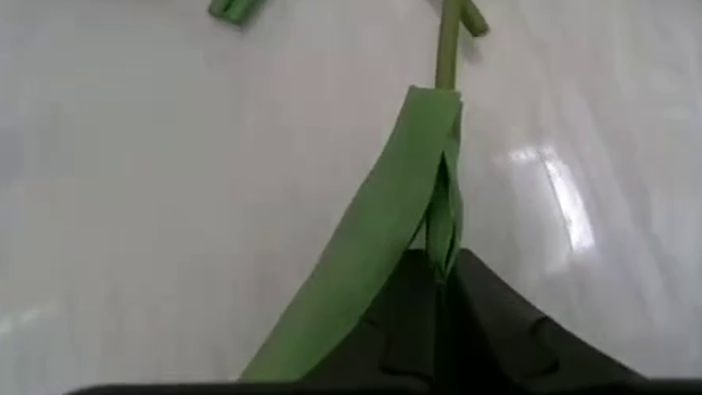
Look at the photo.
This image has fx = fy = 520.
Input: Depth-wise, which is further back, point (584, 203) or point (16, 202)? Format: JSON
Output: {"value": "point (16, 202)"}
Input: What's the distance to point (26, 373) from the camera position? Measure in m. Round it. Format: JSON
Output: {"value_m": 0.13}
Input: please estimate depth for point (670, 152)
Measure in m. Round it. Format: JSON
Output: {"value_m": 0.11}
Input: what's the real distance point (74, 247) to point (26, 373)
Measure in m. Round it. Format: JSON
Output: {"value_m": 0.03}
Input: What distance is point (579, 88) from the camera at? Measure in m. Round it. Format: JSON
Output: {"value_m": 0.12}
